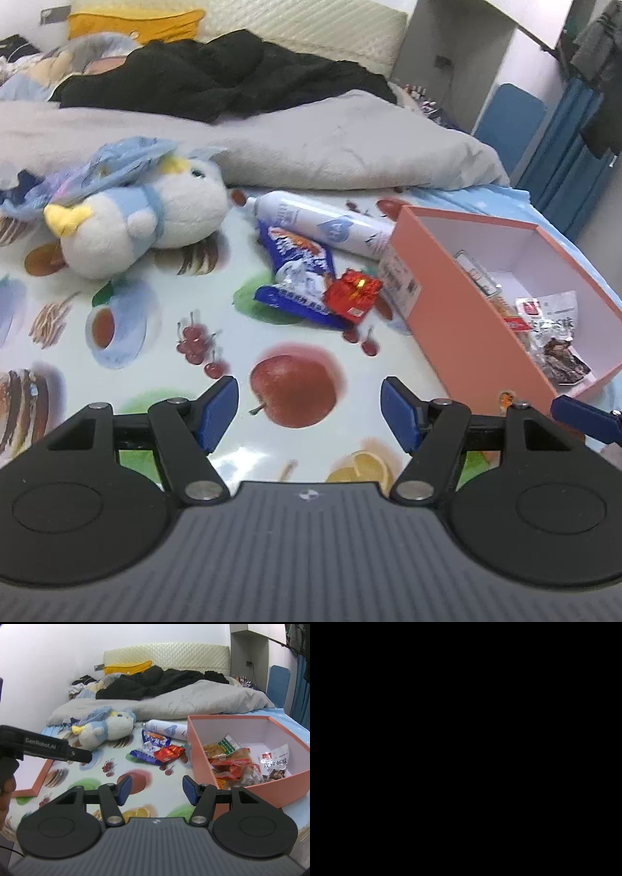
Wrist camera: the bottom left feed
Operator: Estimate how far from the lens the white shrimp-flavour bag at column 275, row 761 is. Measure in metres. Tell me briefly.
Robot: Close to 0.339 metres.
Operator: Estimate how far from the lens the small red packet at column 168, row 752 is. Measure in metres. Tell me briefly.
Robot: Close to 0.449 metres.
Operator: Estimate how far from the lens the blue snack packet at column 153, row 748 is. Measure in metres. Tell me briefly.
Robot: Close to 0.466 metres.
Operator: Estimate how far from the lens the spot at pixel column 264, row 673 is. Measure in metres. Tell me briefly.
Robot: Close to 1.372 metres.
Operator: Estimate how far from the lens the pink box at column 275, row 788 is. Measure in metres. Tell me briefly.
Robot: Close to 0.177 metres.
